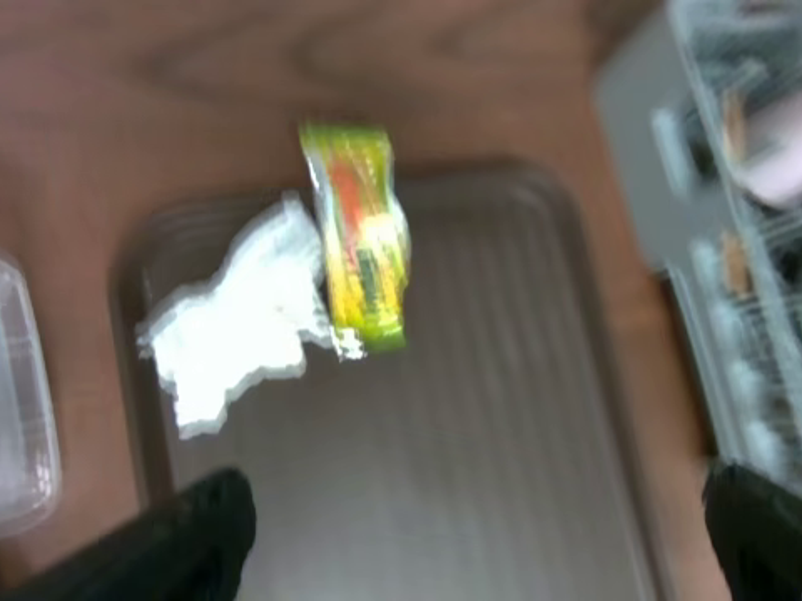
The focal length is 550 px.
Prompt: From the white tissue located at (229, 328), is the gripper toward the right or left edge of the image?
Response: Right.

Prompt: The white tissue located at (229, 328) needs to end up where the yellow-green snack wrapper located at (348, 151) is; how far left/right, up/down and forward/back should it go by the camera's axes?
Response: Right: 5.9 cm; up: 10.6 cm; forward: 2.8 cm.

